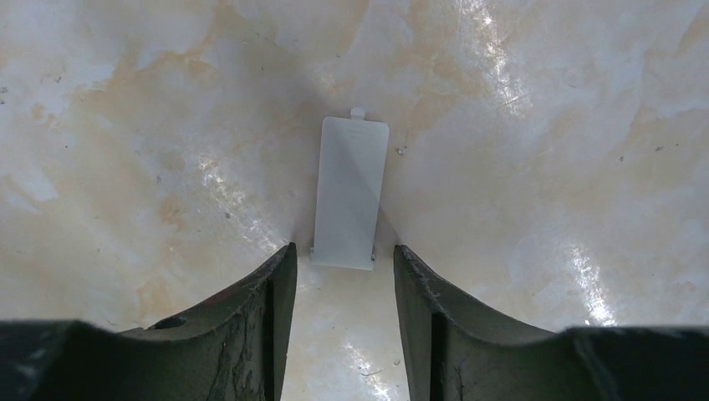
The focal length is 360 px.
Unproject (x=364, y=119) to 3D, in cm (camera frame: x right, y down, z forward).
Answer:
(0.3, -3.0, 13.0)

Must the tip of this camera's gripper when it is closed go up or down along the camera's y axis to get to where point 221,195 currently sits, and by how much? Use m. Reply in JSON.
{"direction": "up", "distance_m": 0.024}

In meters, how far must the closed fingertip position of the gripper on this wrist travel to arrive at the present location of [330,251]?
0.007

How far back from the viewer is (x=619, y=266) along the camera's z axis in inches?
5.85

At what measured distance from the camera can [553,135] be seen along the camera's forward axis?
0.425ft

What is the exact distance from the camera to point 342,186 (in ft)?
0.461

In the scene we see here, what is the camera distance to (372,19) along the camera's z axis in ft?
0.386

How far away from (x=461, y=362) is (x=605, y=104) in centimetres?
11.4

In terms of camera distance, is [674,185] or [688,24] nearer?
[688,24]

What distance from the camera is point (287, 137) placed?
5.27 inches

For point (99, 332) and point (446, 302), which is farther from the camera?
point (446, 302)

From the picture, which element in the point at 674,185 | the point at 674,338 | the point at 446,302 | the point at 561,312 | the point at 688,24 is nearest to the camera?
the point at 674,338

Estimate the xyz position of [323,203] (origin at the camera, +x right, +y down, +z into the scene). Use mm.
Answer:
(-12, 0, 144)

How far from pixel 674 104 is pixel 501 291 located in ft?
0.302

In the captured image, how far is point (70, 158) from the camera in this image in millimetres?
141

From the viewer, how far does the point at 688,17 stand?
114 millimetres

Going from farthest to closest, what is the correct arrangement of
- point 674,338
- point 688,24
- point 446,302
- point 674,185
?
point 674,185
point 688,24
point 446,302
point 674,338

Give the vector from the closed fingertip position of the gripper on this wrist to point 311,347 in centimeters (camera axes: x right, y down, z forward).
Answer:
(-1.7, 4.9, 2.4)

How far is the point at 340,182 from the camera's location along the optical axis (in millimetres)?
140

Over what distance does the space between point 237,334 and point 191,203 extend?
0.300 ft

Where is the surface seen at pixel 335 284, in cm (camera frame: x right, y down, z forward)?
(-0.8, 3.6, 15.8)

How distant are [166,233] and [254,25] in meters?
0.091

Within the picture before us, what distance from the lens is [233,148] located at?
5.37 inches

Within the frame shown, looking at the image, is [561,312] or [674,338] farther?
[561,312]

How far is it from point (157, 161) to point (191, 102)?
0.028 m

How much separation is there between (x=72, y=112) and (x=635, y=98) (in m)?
0.203

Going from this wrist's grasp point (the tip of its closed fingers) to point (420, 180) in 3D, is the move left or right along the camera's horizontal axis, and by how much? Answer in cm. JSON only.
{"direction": "right", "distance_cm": 2.9}
